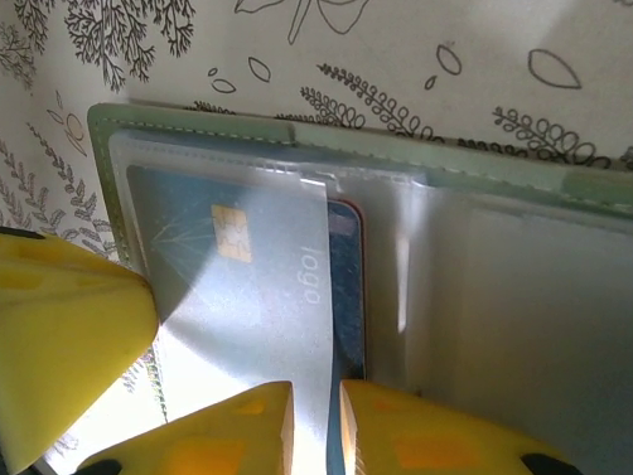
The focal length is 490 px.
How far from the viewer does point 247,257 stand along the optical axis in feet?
0.312

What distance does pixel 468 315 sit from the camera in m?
0.076

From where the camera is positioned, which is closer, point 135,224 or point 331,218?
point 331,218

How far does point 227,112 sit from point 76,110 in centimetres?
5.8

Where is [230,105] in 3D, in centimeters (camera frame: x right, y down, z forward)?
(-1.7, -2.5, 9.3)

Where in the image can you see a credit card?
[251, 280]

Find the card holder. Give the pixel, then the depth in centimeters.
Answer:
(221, 122), 9.4 centimeters

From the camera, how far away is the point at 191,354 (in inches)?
4.84

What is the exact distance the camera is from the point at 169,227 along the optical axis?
0.105 metres

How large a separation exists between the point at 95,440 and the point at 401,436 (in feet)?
0.694

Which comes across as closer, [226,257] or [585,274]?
[585,274]

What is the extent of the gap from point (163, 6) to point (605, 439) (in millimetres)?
105

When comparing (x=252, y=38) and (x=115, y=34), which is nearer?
(x=252, y=38)

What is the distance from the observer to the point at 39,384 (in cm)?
9.4

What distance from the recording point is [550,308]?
68 millimetres

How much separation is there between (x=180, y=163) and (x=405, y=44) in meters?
0.049

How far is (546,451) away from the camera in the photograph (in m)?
0.065

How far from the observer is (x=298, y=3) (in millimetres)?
75

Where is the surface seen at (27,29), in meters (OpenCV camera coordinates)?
(-0.077, -0.055, 0.126)
